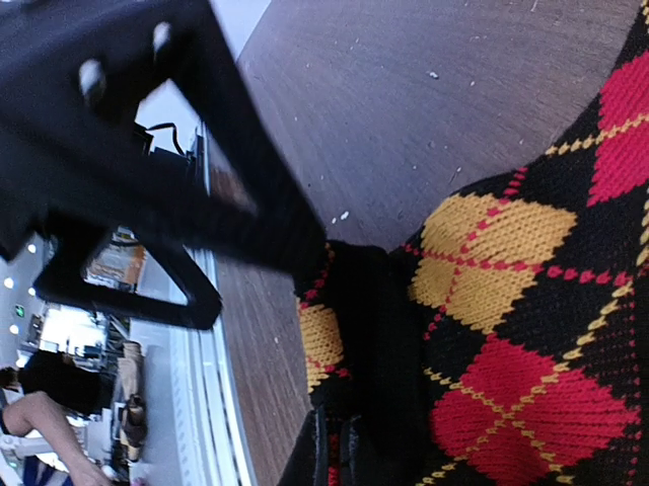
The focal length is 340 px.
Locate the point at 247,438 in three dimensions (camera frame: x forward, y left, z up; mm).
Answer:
(159, 43, -105)

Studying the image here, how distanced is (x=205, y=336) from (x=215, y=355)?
29 mm

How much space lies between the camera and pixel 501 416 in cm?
6.2

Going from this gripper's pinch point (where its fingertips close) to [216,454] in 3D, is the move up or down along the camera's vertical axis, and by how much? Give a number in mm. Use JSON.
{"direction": "down", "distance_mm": 85}

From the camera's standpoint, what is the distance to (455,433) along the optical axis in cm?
7.0

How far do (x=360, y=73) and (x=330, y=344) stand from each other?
0.129 m

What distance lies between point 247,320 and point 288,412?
0.065 meters

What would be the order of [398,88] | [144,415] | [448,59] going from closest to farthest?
[448,59]
[398,88]
[144,415]

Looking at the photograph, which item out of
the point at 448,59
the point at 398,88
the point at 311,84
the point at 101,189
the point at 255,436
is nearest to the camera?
the point at 101,189

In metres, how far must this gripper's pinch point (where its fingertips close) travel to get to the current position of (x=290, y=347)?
0.057

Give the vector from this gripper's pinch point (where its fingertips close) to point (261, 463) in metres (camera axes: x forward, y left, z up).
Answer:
(0.051, 0.035, -0.055)

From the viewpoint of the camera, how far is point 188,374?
24.5 cm

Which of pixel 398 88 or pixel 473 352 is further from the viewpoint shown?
pixel 398 88

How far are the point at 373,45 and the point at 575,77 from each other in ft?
0.351

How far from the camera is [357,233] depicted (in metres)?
0.127

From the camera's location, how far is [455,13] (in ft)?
0.355

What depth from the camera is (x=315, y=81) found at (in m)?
0.192

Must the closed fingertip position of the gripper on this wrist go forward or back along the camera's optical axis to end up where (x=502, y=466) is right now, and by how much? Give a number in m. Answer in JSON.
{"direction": "back", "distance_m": 0.034}

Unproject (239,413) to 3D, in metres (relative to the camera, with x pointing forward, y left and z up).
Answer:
(0.172, 0.050, -0.097)

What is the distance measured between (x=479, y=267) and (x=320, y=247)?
0.131 feet

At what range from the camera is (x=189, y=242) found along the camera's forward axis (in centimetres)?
6.4

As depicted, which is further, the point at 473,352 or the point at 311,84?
the point at 311,84

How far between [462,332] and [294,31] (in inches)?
10.91

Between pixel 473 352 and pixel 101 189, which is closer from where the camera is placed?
pixel 101 189

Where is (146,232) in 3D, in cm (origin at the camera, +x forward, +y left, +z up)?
(6.0, 3.5, 0.2)

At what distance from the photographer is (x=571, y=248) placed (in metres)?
0.058

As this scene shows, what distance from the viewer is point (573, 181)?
6.2 centimetres
